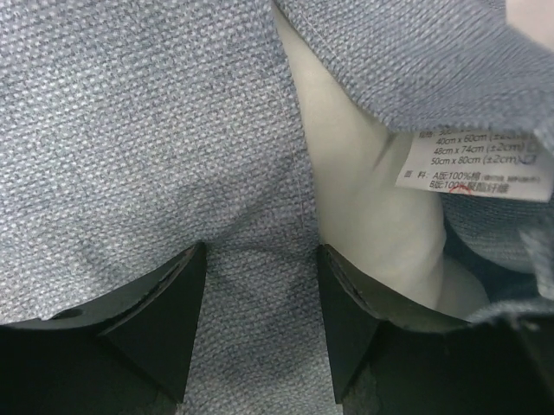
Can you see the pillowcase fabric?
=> yes
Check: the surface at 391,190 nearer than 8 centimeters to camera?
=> no
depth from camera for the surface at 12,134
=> 12.8 centimeters
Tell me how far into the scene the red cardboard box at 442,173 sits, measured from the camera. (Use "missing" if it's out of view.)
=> missing
